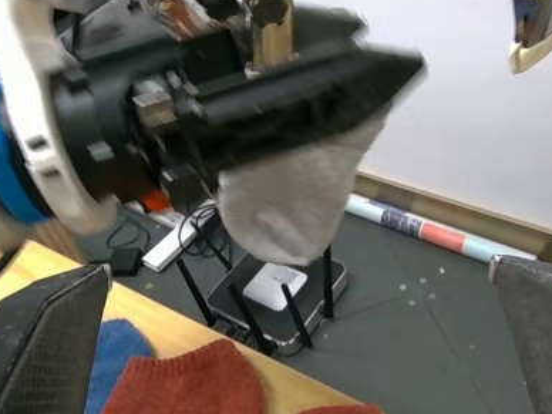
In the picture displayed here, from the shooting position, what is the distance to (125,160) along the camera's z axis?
0.559ft

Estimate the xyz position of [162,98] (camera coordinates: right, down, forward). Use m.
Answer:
(-0.033, -0.031, 0.160)

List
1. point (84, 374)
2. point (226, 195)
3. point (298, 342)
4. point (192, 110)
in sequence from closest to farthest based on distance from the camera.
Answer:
point (84, 374)
point (192, 110)
point (226, 195)
point (298, 342)

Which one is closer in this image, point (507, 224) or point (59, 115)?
point (59, 115)

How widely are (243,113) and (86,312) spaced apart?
0.284ft

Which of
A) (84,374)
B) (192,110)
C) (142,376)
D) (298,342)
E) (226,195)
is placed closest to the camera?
(84,374)

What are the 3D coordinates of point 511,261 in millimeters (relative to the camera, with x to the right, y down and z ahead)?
(42, 10, 100)

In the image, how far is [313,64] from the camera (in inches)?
6.38

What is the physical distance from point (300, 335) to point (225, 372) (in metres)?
0.692

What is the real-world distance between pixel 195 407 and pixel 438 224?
0.974 metres

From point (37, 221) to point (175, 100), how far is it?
67mm

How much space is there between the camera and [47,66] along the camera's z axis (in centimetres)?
16.8

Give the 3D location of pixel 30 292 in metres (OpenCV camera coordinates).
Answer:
(-0.036, 0.013, 0.080)

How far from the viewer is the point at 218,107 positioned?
0.160 metres

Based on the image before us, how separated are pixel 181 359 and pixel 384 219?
908 millimetres

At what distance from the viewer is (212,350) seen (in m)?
0.331

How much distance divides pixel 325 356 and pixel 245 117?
89.9 cm

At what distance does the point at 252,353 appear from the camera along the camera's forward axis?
0.334m

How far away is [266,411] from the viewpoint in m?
0.310

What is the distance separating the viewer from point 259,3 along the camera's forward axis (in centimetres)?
17.6

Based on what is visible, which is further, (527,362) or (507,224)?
(507,224)

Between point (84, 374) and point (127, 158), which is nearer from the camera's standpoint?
point (84, 374)

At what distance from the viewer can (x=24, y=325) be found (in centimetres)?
7.1
